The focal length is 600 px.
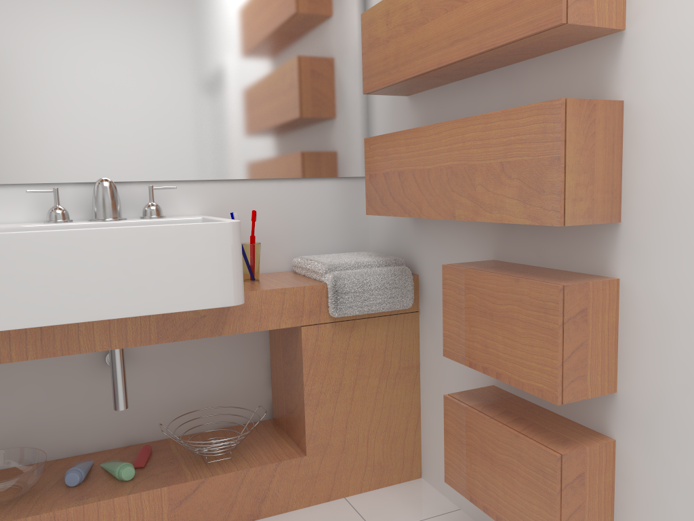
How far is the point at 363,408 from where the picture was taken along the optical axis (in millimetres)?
1957

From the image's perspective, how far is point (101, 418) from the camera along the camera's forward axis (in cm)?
197

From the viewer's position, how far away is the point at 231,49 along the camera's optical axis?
202 centimetres

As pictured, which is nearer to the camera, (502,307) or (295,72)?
(502,307)

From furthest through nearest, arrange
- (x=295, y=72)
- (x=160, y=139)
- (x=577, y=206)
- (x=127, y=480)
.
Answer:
(x=295, y=72) → (x=160, y=139) → (x=127, y=480) → (x=577, y=206)

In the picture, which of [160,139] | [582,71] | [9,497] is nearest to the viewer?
[582,71]

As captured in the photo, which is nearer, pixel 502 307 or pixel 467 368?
pixel 502 307

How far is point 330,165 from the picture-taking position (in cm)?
220

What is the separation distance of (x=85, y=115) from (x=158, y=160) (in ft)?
0.82

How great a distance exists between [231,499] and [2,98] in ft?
4.47

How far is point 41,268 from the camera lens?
136 centimetres

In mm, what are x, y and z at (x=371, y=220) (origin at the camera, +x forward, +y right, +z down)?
(2282, 94, -151)

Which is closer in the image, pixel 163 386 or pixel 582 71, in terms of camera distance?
pixel 582 71

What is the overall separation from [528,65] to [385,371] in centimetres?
104

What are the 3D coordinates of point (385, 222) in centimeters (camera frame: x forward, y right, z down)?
(218, 14, -14)

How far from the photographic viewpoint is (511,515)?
4.51 ft

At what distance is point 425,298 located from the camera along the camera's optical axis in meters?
1.96

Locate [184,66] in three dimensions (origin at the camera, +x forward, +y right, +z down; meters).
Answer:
(1.96, -0.53, -0.63)

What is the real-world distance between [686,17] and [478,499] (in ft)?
3.75

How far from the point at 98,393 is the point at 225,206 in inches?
29.1

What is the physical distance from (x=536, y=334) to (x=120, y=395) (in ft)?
3.88

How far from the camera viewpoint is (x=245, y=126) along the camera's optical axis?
81.2 inches

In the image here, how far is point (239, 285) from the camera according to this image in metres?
1.56
